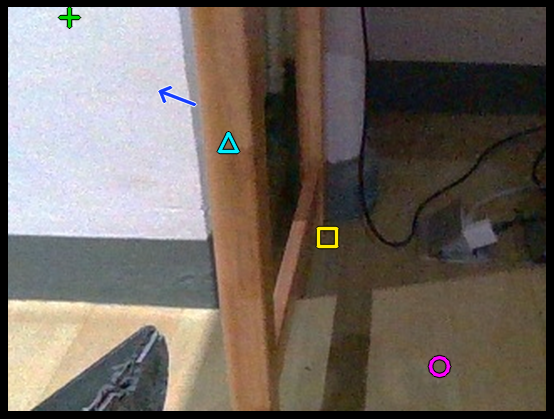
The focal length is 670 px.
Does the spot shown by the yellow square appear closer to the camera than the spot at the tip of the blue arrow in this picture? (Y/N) N
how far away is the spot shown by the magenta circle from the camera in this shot The camera is 31.2 inches from the spot shown by the magenta circle.
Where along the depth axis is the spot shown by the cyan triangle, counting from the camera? Roughly 18.7 inches.
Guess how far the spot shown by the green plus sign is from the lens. Close to 29.9 inches.
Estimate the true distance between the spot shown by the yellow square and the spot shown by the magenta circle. Roughly 11.8 inches.
